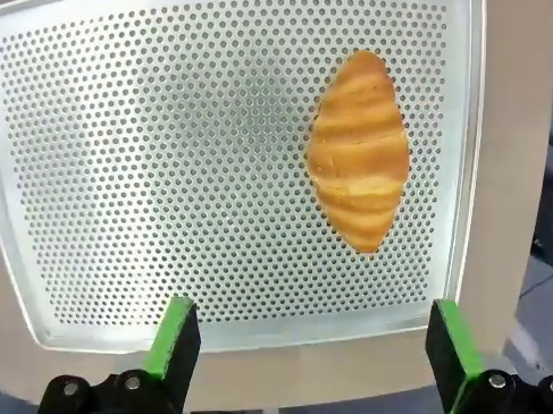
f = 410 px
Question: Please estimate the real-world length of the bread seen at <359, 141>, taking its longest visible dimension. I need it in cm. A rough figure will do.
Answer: Roughly 14cm.

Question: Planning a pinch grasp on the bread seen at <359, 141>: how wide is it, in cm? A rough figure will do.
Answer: The bread seen at <359, 141>: about 7cm.

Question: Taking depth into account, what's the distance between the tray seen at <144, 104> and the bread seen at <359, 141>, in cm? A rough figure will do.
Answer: approx 15cm

